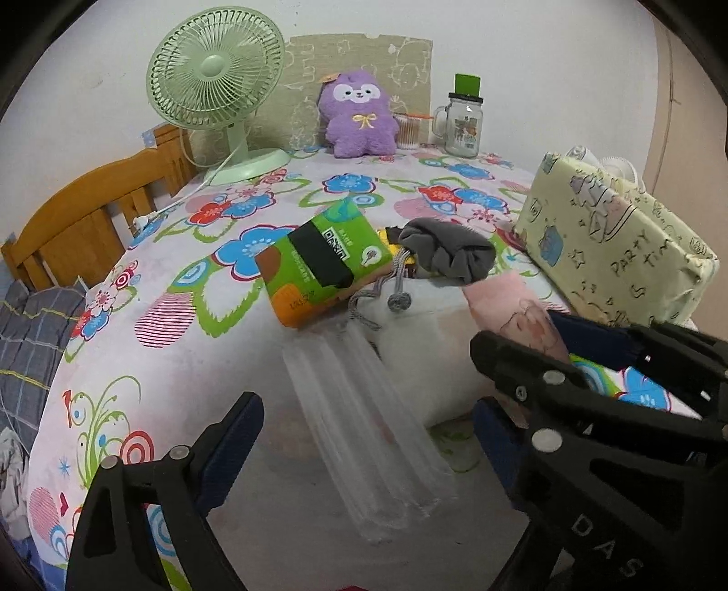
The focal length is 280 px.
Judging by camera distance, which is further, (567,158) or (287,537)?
(567,158)

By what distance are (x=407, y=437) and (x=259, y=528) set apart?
8.1 cm

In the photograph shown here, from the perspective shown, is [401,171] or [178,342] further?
[401,171]

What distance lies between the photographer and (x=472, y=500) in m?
0.100

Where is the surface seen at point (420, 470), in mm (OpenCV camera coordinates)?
(24, 68, 110)

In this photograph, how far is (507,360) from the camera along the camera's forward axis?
0.297ft

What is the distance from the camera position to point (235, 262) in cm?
22.3

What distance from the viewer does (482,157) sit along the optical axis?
505 millimetres

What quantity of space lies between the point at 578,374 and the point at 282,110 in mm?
664

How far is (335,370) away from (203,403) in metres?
0.079

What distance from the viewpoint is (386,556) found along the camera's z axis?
0.277ft

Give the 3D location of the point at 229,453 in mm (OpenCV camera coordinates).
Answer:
(-45, 44, 76)

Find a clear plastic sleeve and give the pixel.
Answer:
(364, 423)

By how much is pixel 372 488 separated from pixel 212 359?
120mm

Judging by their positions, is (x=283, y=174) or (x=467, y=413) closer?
(x=467, y=413)

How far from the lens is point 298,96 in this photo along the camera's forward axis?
0.450m

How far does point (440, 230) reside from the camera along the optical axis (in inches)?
6.23

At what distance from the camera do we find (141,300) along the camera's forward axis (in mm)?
193
